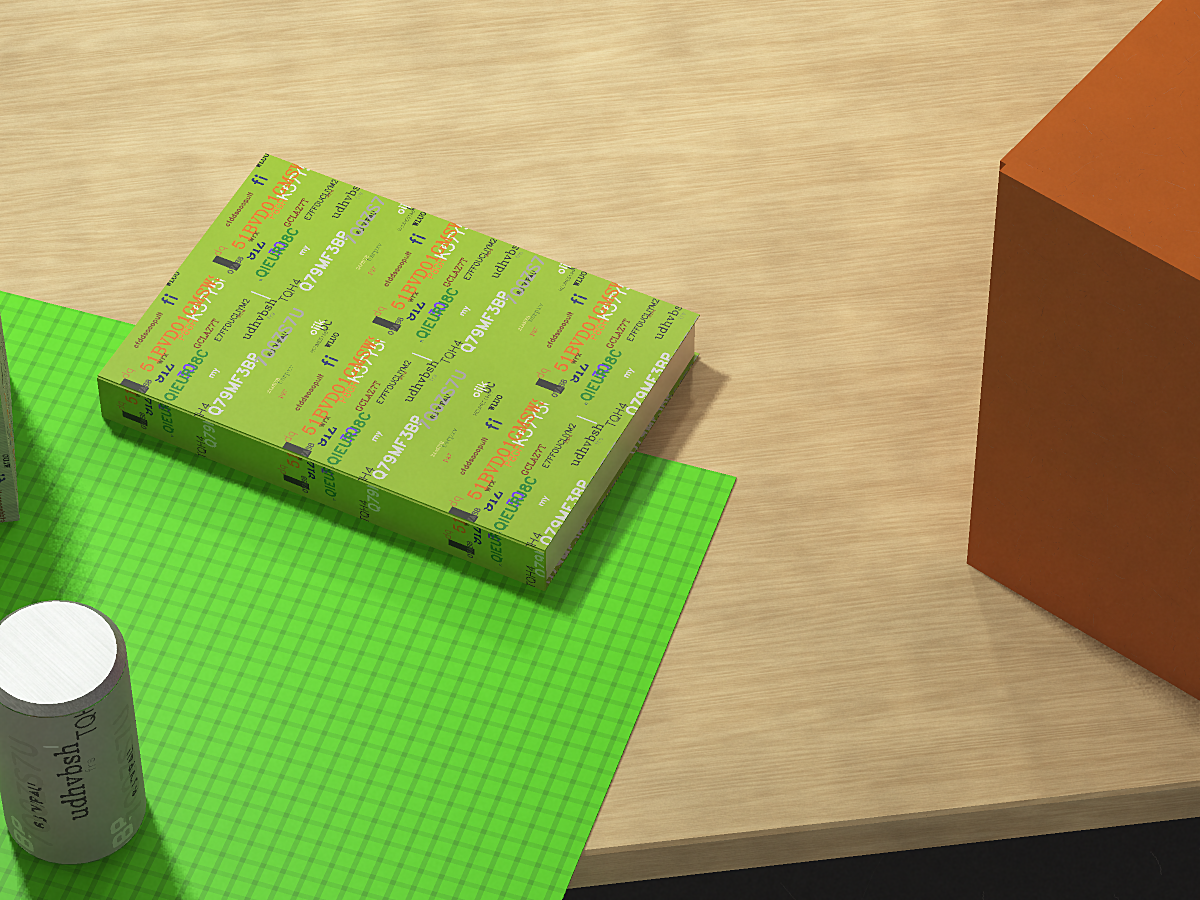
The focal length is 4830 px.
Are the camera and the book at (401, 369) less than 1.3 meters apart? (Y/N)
N
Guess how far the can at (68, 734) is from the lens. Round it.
about 2.2 meters
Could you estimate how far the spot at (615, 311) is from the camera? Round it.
about 2.4 meters
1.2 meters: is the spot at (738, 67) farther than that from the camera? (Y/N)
Y
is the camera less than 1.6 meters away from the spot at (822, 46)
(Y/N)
N
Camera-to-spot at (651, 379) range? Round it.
about 2.4 meters
